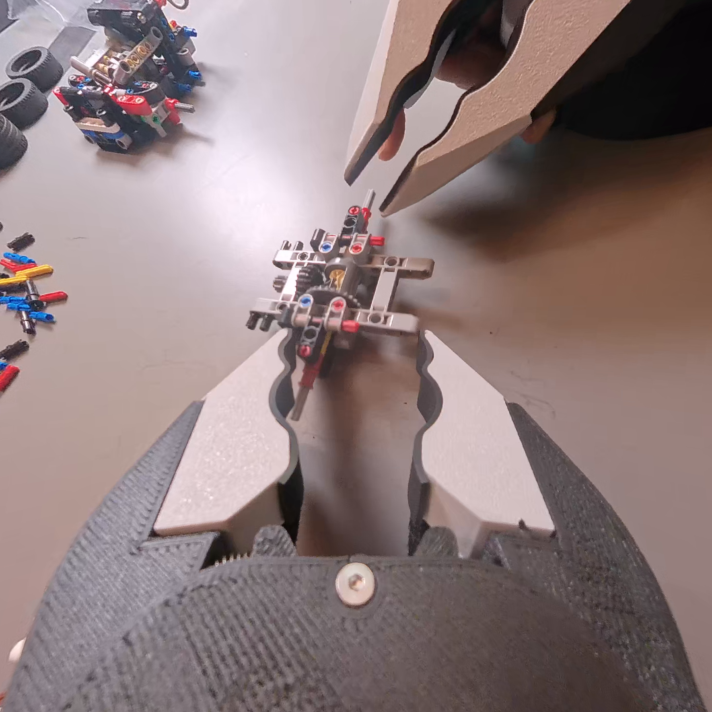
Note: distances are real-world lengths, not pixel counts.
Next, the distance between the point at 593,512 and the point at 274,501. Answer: The direct distance between the point at 593,512 and the point at 274,501 works out to 6.5 centimetres.
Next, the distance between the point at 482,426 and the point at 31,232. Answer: The direct distance between the point at 482,426 and the point at 31,232 works out to 32.7 centimetres.
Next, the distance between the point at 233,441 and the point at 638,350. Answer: The direct distance between the point at 233,441 and the point at 638,350 works out to 17.3 centimetres.
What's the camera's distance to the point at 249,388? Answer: Measured from the camera, the point at 249,388 is 9.7 centimetres away.
